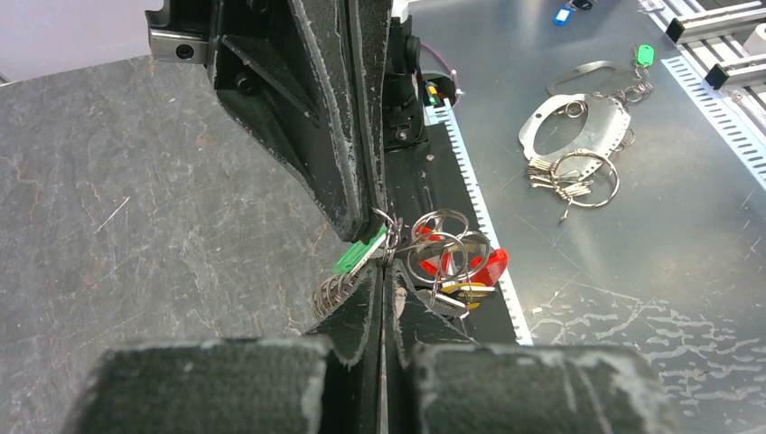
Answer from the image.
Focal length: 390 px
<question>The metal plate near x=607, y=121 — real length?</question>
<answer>14.5 cm</answer>
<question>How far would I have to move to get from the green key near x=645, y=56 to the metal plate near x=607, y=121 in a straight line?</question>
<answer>16.7 cm</answer>
